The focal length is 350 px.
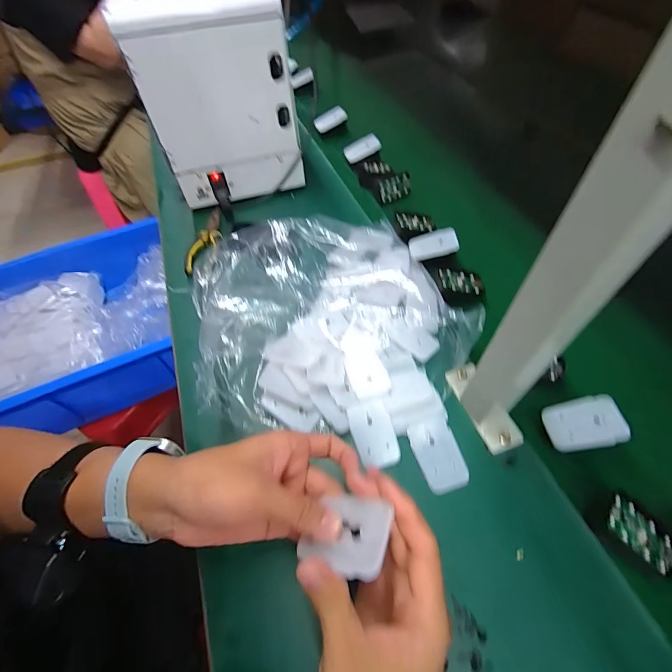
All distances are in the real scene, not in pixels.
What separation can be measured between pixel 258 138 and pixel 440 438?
20.69 inches

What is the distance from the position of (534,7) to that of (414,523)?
2.128 meters

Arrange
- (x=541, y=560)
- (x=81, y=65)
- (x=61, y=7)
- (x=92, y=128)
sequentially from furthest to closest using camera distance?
1. (x=92, y=128)
2. (x=81, y=65)
3. (x=61, y=7)
4. (x=541, y=560)

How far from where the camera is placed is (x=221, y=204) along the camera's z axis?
0.615 m

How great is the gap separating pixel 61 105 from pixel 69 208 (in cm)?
118.0

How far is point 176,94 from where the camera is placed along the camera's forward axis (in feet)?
1.616

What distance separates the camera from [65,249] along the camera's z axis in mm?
783

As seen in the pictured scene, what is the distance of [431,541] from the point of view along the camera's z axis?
0.687 ft

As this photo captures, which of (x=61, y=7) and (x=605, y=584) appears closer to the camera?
(x=605, y=584)

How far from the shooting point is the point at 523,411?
1.292ft

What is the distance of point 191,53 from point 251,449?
0.517 meters

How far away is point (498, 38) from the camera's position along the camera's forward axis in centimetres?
167.0

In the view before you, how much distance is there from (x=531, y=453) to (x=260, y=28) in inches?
24.28

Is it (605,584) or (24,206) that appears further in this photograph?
(24,206)

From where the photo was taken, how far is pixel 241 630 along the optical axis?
29.4 cm

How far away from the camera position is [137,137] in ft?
3.813

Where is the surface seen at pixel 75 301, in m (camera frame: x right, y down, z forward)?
(-0.562, -0.074, 0.758)

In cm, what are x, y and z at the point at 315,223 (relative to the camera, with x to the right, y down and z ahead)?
(-3.1, -16.4, 51.1)

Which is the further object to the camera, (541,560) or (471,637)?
(541,560)

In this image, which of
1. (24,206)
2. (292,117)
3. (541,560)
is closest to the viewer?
(541,560)

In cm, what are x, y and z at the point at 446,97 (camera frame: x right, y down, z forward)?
(63.4, -136.5, 201.2)

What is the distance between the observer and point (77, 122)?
1.118 m

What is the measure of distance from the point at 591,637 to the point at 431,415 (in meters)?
0.214
